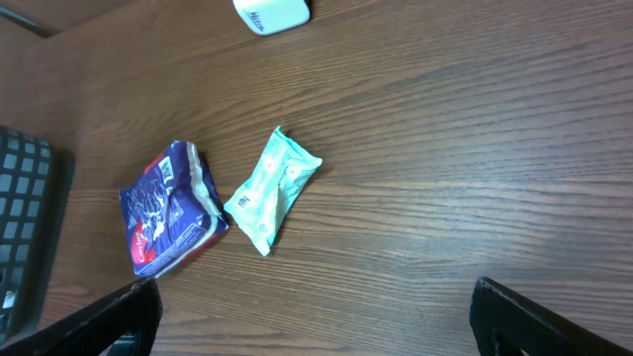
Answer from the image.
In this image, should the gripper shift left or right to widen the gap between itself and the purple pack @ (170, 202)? right
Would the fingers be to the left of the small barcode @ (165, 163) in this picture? no
